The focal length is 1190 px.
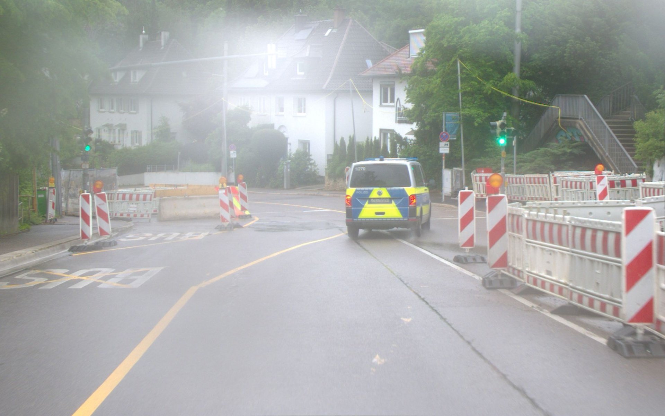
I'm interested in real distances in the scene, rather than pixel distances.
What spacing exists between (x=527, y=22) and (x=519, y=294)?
3726 cm

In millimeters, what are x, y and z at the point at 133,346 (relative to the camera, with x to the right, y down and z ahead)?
(-1847, 1331, 11150)

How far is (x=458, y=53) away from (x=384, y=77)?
719 inches

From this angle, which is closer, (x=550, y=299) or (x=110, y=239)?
(x=550, y=299)

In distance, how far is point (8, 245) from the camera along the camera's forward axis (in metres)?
25.4

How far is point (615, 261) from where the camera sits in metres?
12.2

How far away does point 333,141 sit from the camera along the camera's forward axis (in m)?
76.2

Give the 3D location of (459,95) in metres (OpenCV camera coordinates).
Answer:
(5.50, -4.61, 50.72)

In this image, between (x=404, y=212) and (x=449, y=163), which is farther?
(x=449, y=163)

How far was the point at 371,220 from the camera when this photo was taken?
2891 centimetres

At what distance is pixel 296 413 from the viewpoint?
7.86 meters

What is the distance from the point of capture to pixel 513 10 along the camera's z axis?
1964 inches

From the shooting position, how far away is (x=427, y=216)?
2893cm

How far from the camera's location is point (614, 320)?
42.2ft

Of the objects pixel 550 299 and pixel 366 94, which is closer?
pixel 550 299

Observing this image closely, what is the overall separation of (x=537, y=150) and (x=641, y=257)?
124 ft

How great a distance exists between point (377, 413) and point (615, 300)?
4.88 meters

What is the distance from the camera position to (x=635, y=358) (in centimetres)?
1023

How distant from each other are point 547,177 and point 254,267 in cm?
2448

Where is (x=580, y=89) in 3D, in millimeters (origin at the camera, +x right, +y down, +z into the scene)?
(11059, -4999, 52438)

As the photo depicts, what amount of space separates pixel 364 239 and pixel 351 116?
47.9 m

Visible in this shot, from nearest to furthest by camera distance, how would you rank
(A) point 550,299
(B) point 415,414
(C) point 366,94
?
(B) point 415,414 → (A) point 550,299 → (C) point 366,94

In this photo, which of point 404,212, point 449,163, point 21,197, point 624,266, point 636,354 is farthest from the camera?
point 449,163
